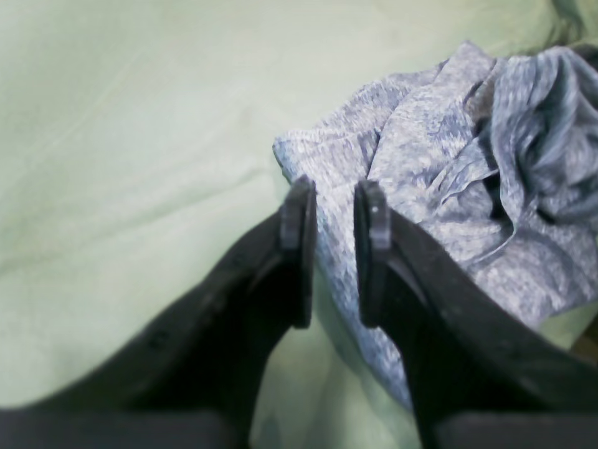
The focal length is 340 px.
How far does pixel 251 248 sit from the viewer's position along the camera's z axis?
8.6 cm

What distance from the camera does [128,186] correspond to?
201mm

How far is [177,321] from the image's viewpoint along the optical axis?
0.221ft

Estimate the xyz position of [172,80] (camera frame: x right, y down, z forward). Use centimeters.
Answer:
(-8.0, -9.3, 23.0)

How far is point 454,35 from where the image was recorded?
0.959 feet

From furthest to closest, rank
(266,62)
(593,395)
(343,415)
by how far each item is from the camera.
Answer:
(266,62), (343,415), (593,395)

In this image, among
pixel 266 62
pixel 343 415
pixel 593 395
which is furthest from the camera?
pixel 266 62

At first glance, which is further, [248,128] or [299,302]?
[248,128]

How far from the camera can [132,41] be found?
23.6cm

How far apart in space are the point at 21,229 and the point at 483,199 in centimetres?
25.7

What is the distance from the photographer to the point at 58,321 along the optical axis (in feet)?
0.570

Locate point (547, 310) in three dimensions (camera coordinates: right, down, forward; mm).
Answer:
(155, 54, 193)

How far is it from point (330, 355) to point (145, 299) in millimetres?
101

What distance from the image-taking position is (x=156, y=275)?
18.7 cm

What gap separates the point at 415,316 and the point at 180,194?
0.166m

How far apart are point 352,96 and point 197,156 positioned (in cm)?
11.5

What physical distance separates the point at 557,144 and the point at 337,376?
0.625ft

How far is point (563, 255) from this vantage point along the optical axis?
0.206 metres

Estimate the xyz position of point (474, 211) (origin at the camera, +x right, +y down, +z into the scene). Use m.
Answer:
(0.110, -0.008, 0.200)

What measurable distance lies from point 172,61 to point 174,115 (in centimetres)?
4.3

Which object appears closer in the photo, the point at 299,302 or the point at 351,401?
the point at 299,302

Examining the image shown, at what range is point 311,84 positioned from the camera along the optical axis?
0.247m

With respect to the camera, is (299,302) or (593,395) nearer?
(593,395)
